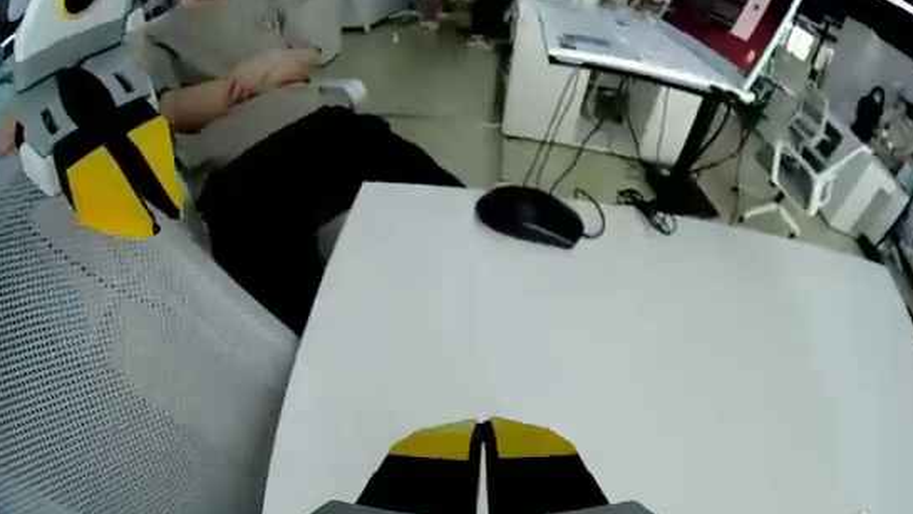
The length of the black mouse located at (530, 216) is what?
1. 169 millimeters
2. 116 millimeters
2
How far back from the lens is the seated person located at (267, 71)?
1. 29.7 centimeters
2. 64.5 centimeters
2
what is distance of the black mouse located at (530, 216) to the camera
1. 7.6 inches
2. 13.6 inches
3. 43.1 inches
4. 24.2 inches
2
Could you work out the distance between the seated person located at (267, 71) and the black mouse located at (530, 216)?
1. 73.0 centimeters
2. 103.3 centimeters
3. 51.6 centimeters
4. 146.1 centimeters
1
